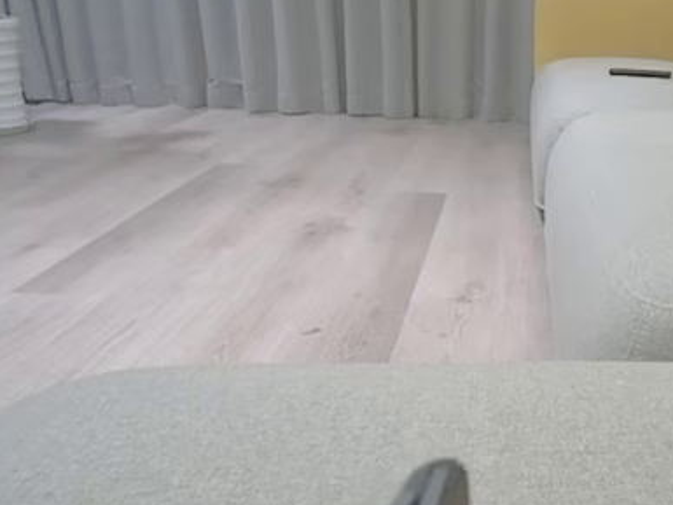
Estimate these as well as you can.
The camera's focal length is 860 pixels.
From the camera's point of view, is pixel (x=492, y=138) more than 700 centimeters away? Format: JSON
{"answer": false}
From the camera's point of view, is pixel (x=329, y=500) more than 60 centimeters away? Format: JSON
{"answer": false}
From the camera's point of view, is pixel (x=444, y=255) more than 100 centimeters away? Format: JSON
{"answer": true}
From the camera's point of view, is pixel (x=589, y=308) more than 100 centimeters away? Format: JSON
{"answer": false}
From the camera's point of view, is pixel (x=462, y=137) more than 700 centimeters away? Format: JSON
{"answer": false}
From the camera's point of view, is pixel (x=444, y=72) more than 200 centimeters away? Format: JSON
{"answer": true}
